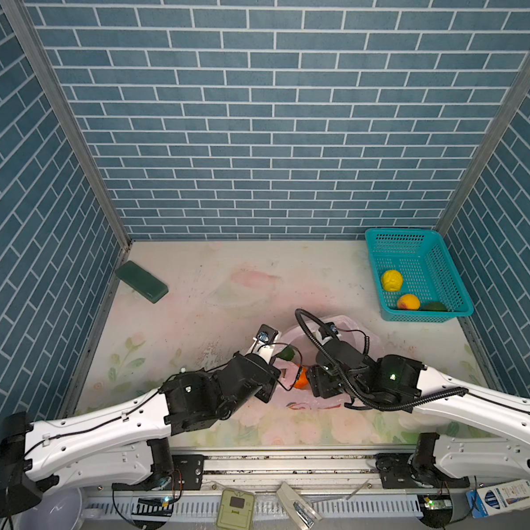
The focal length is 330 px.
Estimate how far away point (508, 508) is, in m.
0.703
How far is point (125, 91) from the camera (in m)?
0.864
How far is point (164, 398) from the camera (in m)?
0.500
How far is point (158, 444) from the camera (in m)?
0.664
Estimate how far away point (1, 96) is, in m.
0.695
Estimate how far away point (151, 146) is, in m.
0.980
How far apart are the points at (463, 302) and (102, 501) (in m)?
1.056
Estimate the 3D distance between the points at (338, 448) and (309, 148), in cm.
83.4
